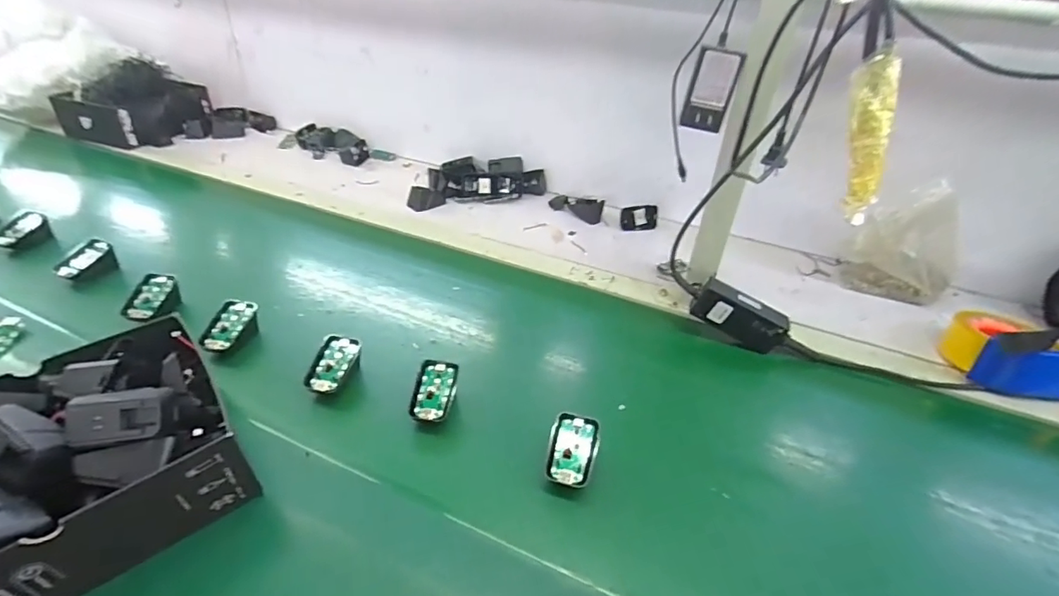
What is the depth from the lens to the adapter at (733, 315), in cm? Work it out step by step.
Edges: (696, 295), (783, 341)
True size across the view ≈ 12.5 cm
Apparent size = √((783 - 696)² + (341 - 295)²) = 98 px
Focal length ≈ 500 px
Depth = focal length × true size / apparent size = 500 × 12.5 / 98 = 63.8 cm
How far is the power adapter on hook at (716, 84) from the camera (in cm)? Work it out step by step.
Edges: (724, 48), (697, 130)
True size across the view ≈ 9.3 cm
Apparent size = √((724 - 697)² + (130 - 48)²) = 86 px
Depth = focal length × true size / apparent size = 500 × 9.3 / 86 = 54.1 cm
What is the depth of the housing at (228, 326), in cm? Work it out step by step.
Edges: (253, 301), (213, 353)
True size across the view ≈ 7.9 cm
Apparent size = √((253 - 213)² + (353 - 301)²) = 66 px
Depth = focal length × true size / apparent size = 500 × 7.9 / 66 = 59.8 cm
